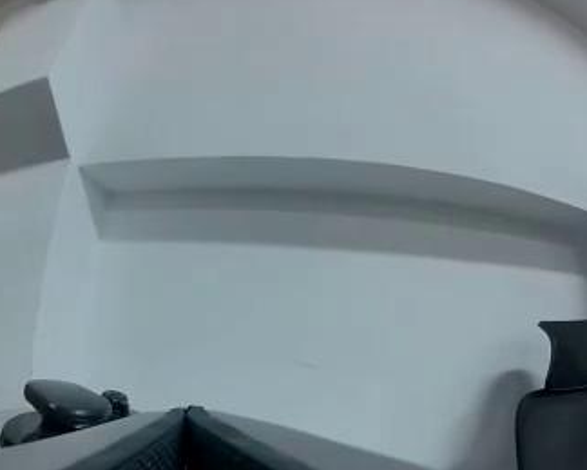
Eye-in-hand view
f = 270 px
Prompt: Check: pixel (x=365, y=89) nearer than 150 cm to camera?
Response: Yes

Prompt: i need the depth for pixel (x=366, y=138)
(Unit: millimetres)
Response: 635 mm

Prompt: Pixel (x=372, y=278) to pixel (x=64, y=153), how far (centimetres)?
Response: 79.7 cm

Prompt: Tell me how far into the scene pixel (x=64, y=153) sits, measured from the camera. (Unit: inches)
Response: 18.9 in

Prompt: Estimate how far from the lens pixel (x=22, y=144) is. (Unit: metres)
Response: 0.441 m

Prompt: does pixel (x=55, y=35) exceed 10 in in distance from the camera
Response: Yes

